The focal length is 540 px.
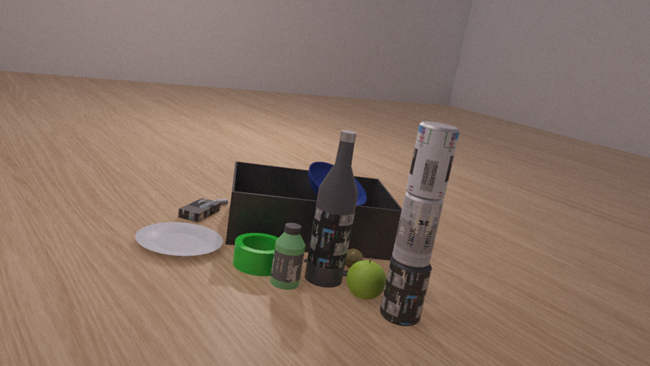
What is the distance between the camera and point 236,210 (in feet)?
3.775

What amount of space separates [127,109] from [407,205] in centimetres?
186.7

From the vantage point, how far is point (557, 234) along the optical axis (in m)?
1.636

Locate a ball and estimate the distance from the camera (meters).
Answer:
[353,257], 1.130 meters

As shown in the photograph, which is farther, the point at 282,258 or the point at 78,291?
the point at 282,258

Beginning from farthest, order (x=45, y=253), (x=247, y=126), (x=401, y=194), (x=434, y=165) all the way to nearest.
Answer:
(x=247, y=126), (x=401, y=194), (x=45, y=253), (x=434, y=165)

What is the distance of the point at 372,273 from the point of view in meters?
0.998

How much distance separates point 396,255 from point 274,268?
23.3 centimetres

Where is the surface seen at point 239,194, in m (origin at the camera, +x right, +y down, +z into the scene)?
(-0.181, 0.024, 1.141)

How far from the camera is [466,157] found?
2625mm

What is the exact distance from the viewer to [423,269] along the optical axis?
0.929 metres

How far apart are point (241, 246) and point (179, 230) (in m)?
0.204

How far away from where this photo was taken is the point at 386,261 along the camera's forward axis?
1.221m

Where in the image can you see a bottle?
(288, 258)

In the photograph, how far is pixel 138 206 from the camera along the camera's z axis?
4.272 ft

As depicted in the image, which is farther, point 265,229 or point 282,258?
point 265,229

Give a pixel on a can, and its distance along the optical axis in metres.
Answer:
(404, 293), 0.933 metres

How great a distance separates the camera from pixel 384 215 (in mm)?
1198

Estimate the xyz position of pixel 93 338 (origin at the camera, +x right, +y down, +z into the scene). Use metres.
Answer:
(-0.331, 0.223, 0.775)

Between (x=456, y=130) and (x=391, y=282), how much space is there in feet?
0.936
